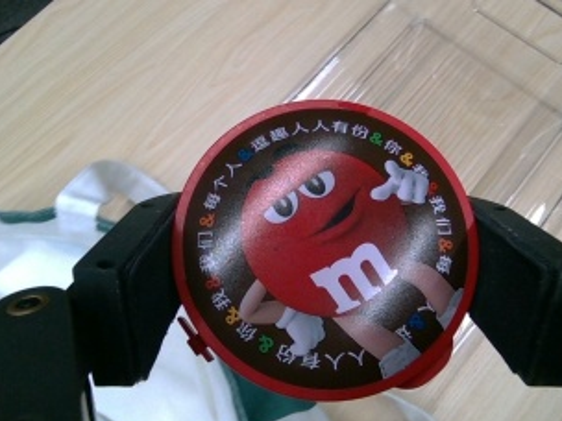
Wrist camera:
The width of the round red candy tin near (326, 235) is 6 cm.
